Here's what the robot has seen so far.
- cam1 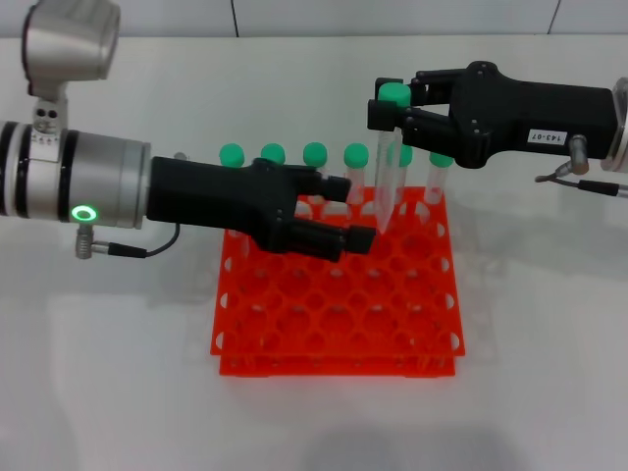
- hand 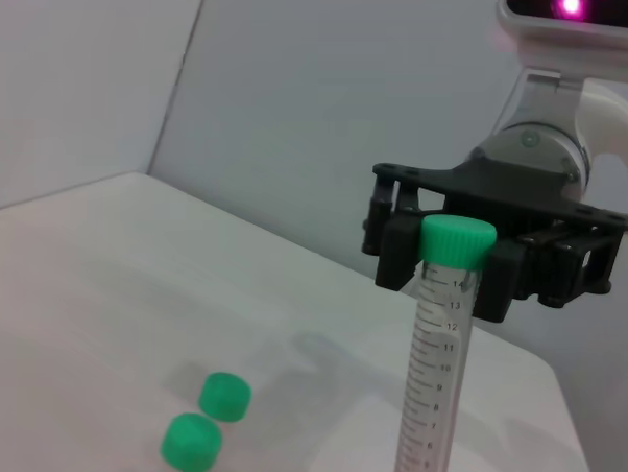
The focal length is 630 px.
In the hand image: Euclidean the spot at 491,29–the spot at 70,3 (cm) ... 45
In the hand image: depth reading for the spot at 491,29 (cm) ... 73
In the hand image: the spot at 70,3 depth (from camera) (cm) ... 54
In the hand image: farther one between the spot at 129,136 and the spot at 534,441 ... spot at 129,136
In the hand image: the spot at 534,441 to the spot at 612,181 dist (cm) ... 32
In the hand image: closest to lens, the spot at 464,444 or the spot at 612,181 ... spot at 464,444
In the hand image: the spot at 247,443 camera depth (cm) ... 43
